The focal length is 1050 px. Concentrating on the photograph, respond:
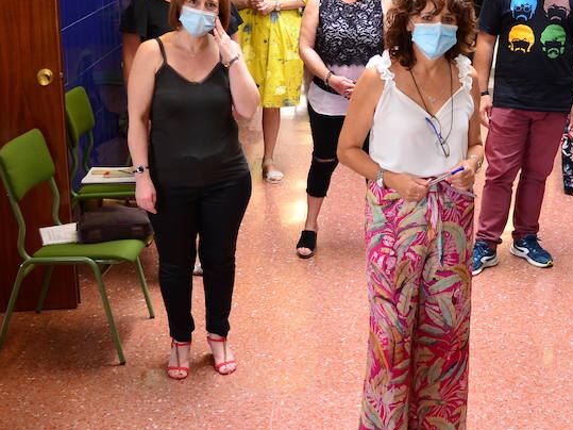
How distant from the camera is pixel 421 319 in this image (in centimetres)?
332

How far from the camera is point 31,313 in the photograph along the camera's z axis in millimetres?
5100

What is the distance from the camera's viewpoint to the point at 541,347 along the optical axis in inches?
178

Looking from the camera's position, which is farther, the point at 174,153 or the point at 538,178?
the point at 538,178

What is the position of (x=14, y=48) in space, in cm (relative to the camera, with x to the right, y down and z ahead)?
(-116, -73, 478)

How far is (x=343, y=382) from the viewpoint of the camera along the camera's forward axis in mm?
4272

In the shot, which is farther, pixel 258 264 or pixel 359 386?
pixel 258 264

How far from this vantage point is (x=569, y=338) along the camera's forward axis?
4.59 m

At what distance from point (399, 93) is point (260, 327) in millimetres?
1898

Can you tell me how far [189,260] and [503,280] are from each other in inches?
72.4

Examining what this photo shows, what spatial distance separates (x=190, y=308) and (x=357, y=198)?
2458 millimetres

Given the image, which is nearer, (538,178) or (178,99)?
(178,99)

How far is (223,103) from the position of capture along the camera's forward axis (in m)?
3.99

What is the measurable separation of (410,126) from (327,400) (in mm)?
1398

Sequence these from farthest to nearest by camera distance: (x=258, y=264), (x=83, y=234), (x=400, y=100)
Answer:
(x=258, y=264) > (x=83, y=234) > (x=400, y=100)

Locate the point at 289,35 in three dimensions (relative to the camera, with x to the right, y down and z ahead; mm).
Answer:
(23, -1113, 6557)

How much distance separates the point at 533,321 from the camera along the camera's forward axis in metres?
4.79

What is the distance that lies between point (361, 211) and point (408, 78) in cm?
319

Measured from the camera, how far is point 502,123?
5.11 metres

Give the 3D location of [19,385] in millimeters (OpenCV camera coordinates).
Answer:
(-1024, 662, 4391)

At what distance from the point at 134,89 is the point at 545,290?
2340mm

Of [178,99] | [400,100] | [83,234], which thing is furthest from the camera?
[83,234]

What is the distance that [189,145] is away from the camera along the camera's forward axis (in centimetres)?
397
